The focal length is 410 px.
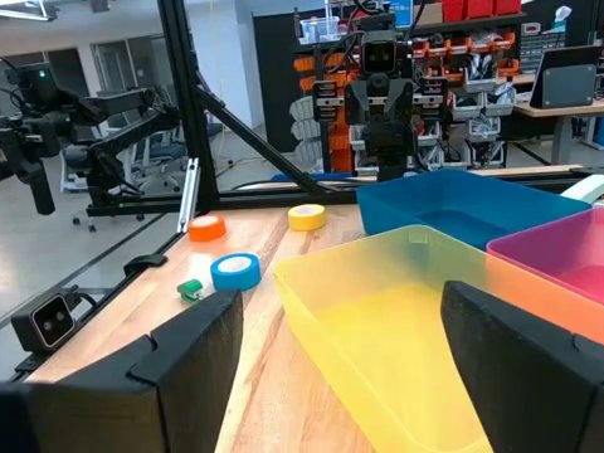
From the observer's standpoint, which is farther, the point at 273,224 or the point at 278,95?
the point at 278,95

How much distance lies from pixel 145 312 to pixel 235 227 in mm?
267

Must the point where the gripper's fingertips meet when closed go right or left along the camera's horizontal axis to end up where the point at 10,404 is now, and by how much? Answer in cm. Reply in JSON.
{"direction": "left", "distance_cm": 3.6}

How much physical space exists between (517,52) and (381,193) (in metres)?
1.991

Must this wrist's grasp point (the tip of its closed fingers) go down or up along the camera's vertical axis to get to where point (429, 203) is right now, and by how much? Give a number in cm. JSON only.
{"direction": "up", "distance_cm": 5.7}

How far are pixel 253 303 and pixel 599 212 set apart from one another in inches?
15.73

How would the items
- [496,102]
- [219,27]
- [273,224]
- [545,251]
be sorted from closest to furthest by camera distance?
[545,251]
[273,224]
[496,102]
[219,27]

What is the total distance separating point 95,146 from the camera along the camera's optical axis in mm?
812

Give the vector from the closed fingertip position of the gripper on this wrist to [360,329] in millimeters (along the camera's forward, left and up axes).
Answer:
(295, -47, -82)

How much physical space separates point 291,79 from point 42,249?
2695mm

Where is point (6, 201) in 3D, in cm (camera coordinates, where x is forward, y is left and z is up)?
(397.6, 289.5, 24.0)

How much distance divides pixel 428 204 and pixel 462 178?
66 mm

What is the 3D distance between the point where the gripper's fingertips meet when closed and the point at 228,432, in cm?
24.3

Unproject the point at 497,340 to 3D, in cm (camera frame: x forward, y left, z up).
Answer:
(8.0, -3.9, -2.3)

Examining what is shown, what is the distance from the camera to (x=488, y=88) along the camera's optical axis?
6.889ft

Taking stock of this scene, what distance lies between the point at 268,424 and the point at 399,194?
0.432m

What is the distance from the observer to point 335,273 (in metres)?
0.434

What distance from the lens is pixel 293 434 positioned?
293 mm

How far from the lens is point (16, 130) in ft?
2.271

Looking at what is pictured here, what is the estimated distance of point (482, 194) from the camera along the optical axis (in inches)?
24.07

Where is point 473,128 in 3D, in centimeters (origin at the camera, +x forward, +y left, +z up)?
(219.2, -92.5, 52.5)

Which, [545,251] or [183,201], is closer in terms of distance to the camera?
[545,251]

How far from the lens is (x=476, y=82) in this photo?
2.096 m

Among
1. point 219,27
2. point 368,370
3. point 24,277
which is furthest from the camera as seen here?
point 219,27

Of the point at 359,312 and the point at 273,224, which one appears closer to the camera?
the point at 359,312

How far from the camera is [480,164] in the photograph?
2260 mm

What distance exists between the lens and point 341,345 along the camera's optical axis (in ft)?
1.260
